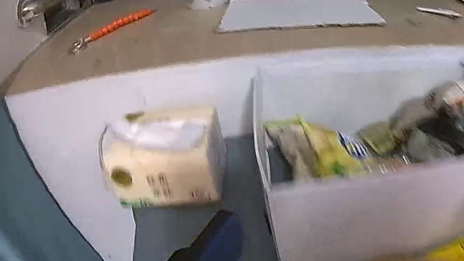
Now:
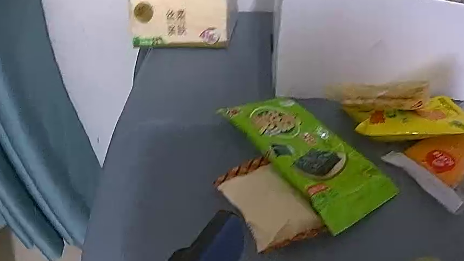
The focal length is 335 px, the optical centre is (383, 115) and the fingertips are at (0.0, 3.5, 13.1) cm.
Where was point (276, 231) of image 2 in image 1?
out of view
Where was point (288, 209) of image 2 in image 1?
out of view
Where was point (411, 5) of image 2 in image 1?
[424, 184]
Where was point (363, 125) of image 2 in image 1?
out of view
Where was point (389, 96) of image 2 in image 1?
out of view
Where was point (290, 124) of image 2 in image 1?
out of view
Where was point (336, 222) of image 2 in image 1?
out of view
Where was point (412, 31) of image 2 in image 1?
[426, 202]
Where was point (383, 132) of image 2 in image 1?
out of view
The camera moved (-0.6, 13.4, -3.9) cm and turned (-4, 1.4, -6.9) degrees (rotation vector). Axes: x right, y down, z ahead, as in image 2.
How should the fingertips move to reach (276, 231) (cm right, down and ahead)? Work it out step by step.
Same point in image 1: out of view, so can't triangulate
Depth ≈ 18.7 cm
Right of the camera ≈ -6.5 cm
Down from the camera ≈ 7.0 cm
From the fingertips = (right, down, depth) - fingertips = (-6.5, 7.0, 18.7) - (0.0, 3.5, 13.1) = (-6.5, 3.5, 5.6) cm
Between the fingers? no
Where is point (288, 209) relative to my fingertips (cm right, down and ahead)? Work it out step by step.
Same point in image 1: out of view, so can't triangulate
Depth ≈ 20.0 cm
Right of the camera ≈ -6.0 cm
Down from the camera ≈ 5.9 cm
From the fingertips = (right, down, depth) - fingertips = (-6.0, 5.9, 20.0) - (0.0, 3.5, 13.1) = (-6.0, 2.4, 6.9) cm
Between the fingers? no
